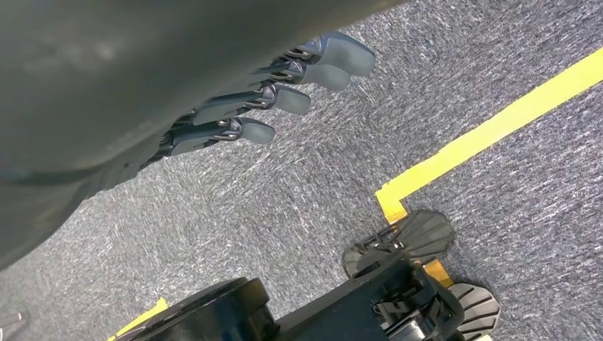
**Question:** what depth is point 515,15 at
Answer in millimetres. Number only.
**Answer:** 457

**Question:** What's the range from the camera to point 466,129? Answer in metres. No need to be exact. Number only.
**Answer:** 0.48

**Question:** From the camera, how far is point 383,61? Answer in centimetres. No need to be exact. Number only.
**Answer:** 53

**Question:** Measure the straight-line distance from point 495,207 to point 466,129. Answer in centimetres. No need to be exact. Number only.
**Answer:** 13

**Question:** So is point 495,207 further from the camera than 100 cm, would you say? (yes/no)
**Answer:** no

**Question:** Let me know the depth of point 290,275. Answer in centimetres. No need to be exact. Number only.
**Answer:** 58

